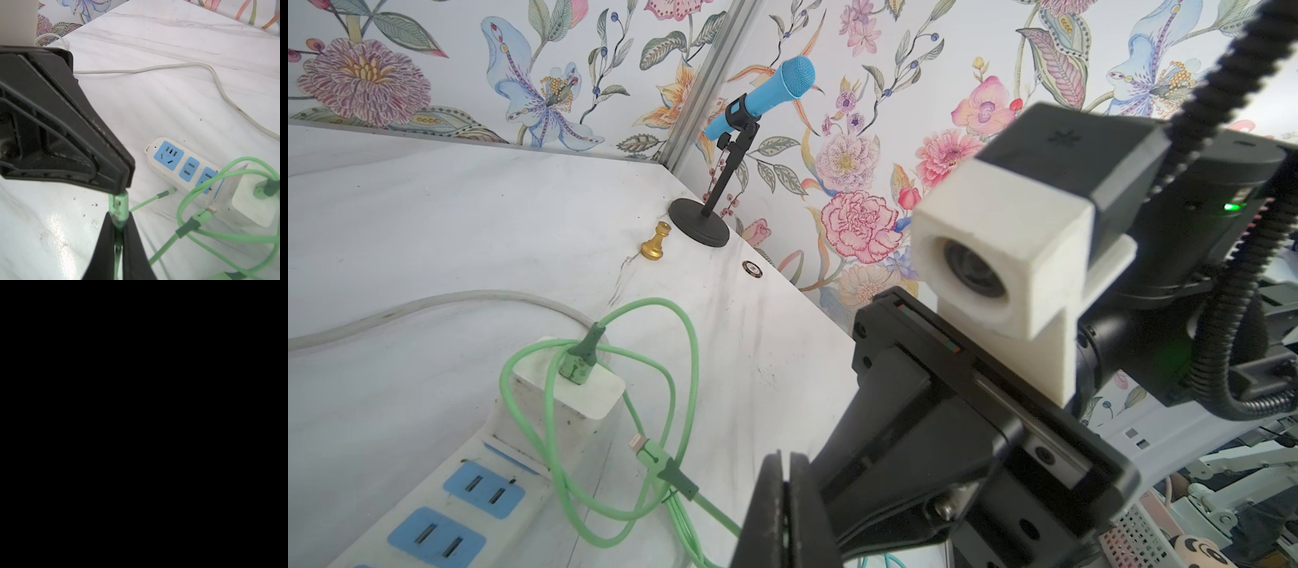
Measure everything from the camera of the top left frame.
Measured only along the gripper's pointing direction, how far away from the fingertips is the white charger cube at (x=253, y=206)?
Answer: Approximately 0.038 meters
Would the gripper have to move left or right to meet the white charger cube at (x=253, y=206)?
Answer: Right
